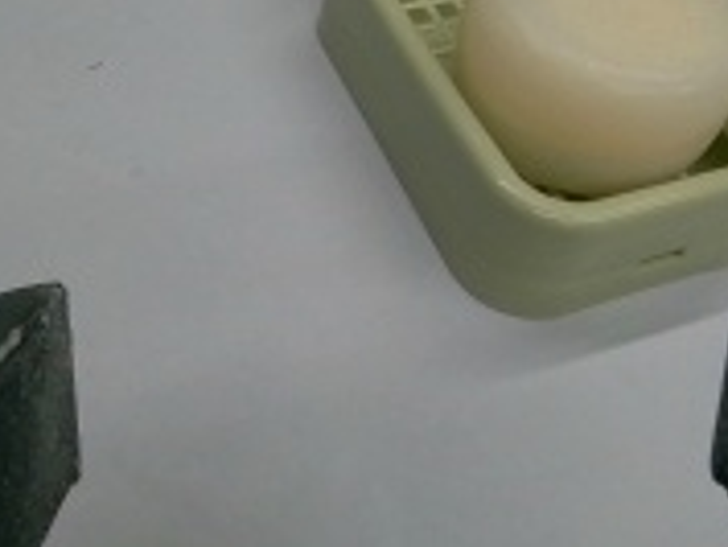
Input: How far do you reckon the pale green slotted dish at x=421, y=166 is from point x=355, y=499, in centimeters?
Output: 8.2
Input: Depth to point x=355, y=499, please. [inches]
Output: 7.1
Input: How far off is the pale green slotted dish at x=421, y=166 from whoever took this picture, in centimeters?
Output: 21.8
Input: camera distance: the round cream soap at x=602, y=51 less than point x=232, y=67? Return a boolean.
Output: True
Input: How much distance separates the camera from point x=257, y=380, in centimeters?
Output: 19.3
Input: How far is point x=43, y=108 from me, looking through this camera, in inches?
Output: 8.9
